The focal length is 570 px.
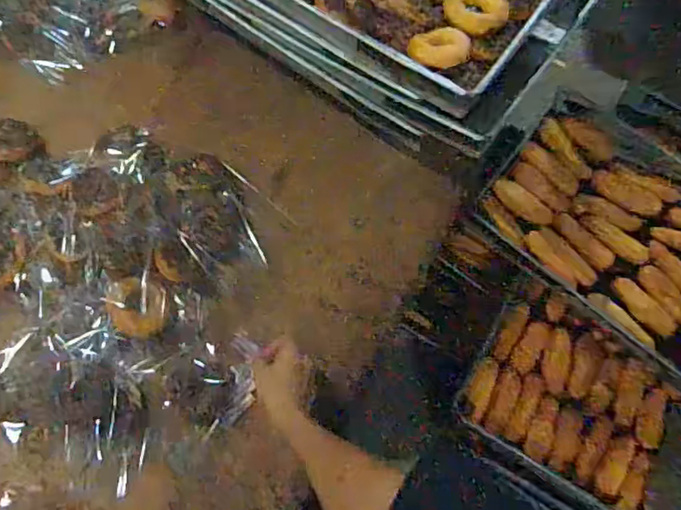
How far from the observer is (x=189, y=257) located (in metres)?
0.852

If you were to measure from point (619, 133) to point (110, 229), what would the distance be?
0.979 m

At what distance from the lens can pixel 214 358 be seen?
844mm

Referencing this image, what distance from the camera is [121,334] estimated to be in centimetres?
80.5

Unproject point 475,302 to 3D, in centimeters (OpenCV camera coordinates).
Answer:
(23.2, 8.1, 102.9)

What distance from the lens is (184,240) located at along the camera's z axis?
85.2 cm

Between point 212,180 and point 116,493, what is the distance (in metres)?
0.477

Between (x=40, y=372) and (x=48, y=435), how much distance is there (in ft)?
0.289

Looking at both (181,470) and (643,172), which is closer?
(181,470)

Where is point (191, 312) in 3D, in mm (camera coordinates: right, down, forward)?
(-226, 86, 851)

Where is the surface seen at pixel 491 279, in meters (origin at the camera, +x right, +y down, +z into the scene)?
(0.257, 0.041, 1.023)

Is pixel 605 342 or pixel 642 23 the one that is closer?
pixel 605 342

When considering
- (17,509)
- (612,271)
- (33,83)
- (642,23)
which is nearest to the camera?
(17,509)

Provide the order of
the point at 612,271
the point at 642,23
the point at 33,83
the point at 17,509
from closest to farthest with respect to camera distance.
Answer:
the point at 17,509, the point at 33,83, the point at 612,271, the point at 642,23

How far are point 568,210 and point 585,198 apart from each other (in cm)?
7.8

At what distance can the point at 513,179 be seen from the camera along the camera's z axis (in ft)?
3.602

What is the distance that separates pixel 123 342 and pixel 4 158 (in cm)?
36.3

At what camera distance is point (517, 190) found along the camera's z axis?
3.602ft

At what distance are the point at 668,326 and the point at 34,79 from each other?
1205mm

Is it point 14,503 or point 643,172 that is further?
point 643,172

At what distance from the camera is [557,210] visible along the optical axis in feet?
3.570

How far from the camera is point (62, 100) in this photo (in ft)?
3.231

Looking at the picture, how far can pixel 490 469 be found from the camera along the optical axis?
0.919 m
